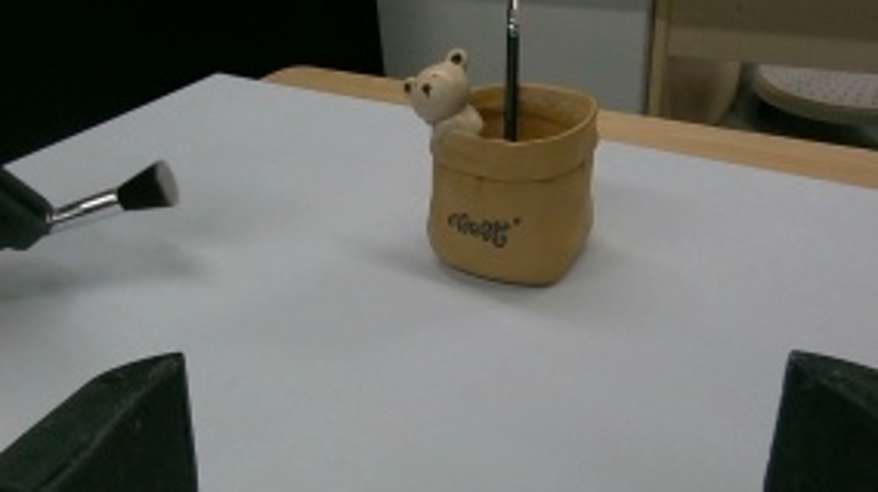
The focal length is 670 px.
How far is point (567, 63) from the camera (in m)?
1.532
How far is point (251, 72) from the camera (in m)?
1.608
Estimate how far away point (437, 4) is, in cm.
162.9
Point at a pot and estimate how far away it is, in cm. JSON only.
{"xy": [511, 187], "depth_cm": 30.0}
